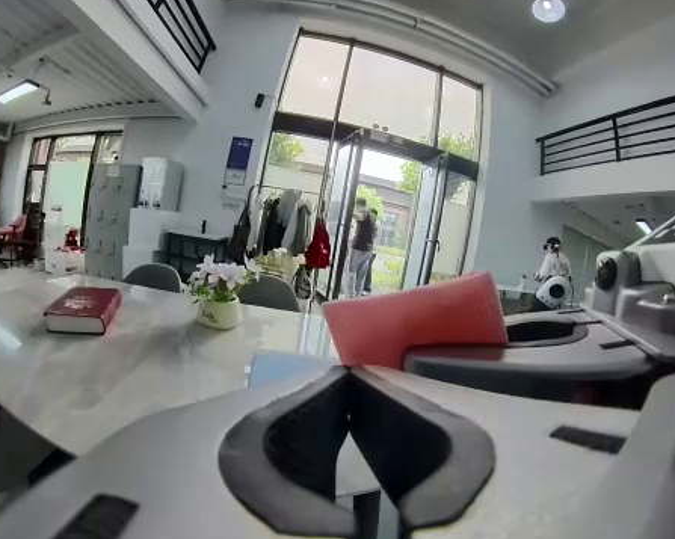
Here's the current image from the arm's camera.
### The spot at (493, 82) to the spot at (242, 94), how far (cm)? No need to be exact. Say it as you would aloud.
Four hundred forty-four centimetres

### The spot at (367, 257) and the spot at (295, 79): distance (cm)? No need to be exact. Say it as you would aloud.
Three hundred fourteen centimetres

### how about the spot at (367, 257), is it farther than 800 centimetres from the camera
Reply YES or NO.
NO

### Quick one: depth of the spot at (493, 82) (cm)? No need to be exact. Say it as you would aloud.
Two hundred ninety-six centimetres

